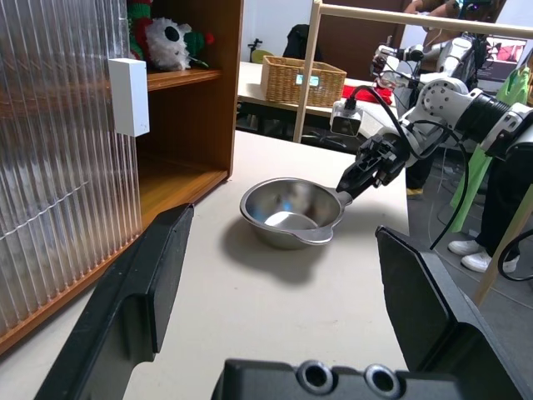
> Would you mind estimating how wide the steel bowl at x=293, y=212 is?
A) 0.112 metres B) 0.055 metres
A)
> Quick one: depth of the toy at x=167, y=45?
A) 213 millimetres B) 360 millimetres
B)
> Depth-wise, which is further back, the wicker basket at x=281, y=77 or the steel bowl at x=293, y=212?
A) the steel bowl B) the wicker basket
B)
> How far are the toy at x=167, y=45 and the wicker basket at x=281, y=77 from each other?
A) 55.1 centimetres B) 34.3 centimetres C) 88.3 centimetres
C)
